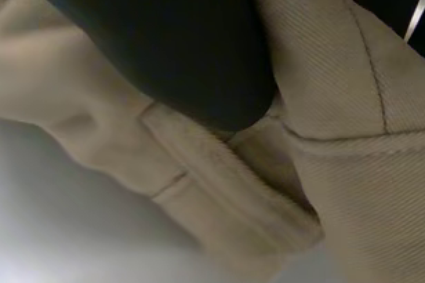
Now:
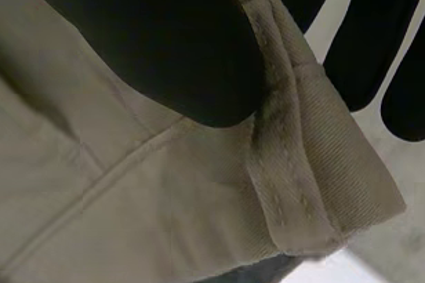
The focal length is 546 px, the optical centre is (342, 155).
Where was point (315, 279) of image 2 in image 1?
out of view
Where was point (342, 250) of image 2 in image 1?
out of view
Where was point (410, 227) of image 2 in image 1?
out of view
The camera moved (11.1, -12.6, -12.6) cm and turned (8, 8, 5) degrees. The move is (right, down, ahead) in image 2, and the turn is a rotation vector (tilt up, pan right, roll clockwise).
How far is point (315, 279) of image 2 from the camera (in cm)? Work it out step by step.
In image 1: out of view, so can't triangulate
Depth by eye ≈ 64.2 cm
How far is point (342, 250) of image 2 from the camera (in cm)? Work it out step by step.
In image 1: out of view, so can't triangulate
Depth by eye ≈ 74.1 cm
